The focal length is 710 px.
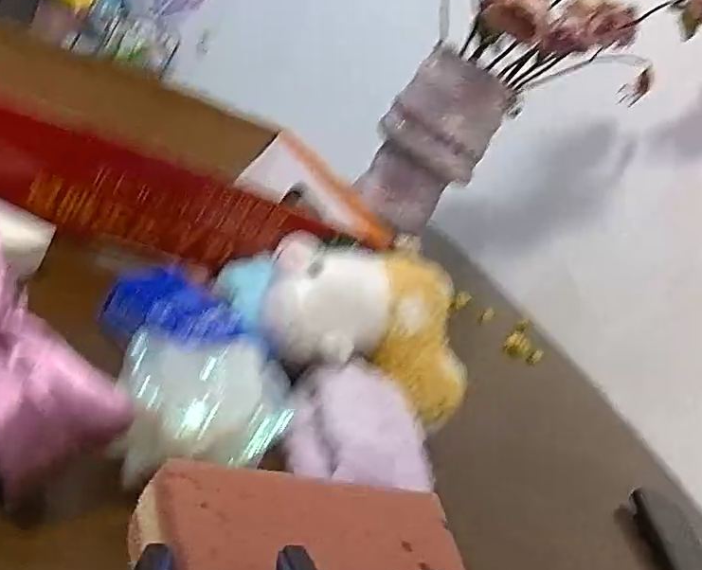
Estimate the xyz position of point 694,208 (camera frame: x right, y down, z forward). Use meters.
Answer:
(0.433, -0.107, 0.815)

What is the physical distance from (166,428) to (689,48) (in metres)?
0.910

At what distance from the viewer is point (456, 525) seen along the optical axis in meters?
0.360

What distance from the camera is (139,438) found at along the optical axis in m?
0.231

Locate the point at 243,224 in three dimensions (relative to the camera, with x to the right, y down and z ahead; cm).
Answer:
(-6.3, -3.6, 41.8)

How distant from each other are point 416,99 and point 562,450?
1.563 ft

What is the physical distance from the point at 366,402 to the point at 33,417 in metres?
0.167

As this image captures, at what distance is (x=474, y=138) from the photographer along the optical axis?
2.816 feet

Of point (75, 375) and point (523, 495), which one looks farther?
point (523, 495)

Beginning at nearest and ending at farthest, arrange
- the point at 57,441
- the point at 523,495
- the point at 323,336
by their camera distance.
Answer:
the point at 57,441 < the point at 323,336 < the point at 523,495

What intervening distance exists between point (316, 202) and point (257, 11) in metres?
1.472

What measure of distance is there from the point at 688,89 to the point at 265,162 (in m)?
0.597

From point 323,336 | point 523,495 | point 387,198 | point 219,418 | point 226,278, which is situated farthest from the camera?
point 387,198

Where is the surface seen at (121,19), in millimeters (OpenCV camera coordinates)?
(-731, -920, 2194)

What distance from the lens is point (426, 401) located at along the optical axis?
14.67 inches

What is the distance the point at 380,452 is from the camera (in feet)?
0.962

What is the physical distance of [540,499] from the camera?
0.455 meters

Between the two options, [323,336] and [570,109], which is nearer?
[323,336]

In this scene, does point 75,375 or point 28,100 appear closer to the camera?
point 75,375

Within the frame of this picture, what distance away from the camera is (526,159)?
3.413ft

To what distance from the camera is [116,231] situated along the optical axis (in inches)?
15.33

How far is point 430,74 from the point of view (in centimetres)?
85.2

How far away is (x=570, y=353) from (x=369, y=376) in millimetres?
626
